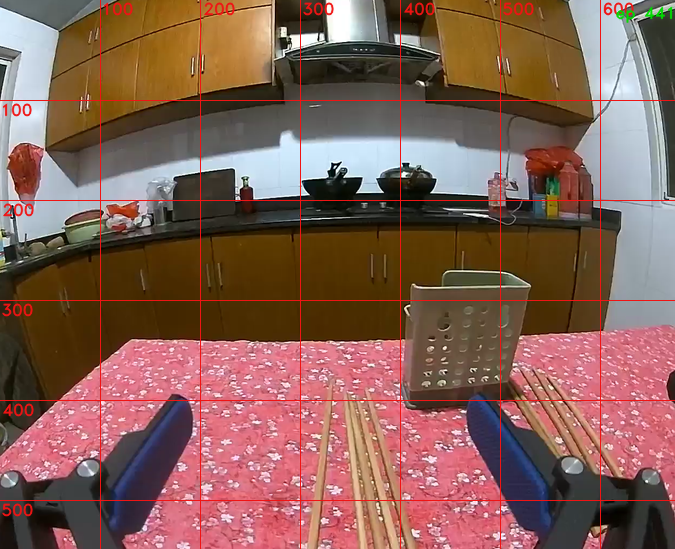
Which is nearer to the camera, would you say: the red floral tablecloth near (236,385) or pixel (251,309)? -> the red floral tablecloth near (236,385)
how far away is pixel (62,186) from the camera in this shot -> 172.6 cm
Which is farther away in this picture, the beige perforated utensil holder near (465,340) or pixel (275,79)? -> pixel (275,79)
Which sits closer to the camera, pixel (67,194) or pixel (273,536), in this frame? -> pixel (273,536)
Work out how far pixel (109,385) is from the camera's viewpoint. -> 37.6 cm
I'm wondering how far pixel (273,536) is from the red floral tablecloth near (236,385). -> 23.8 cm
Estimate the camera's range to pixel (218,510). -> 20.6 cm
